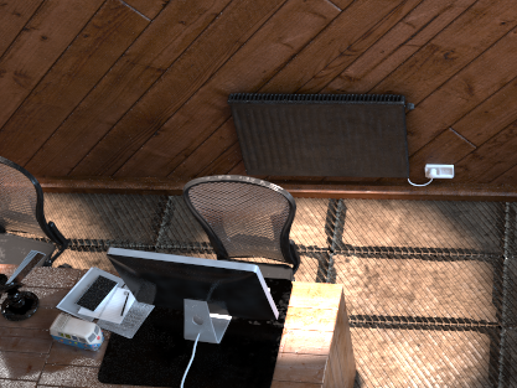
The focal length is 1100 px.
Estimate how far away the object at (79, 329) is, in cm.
535.9
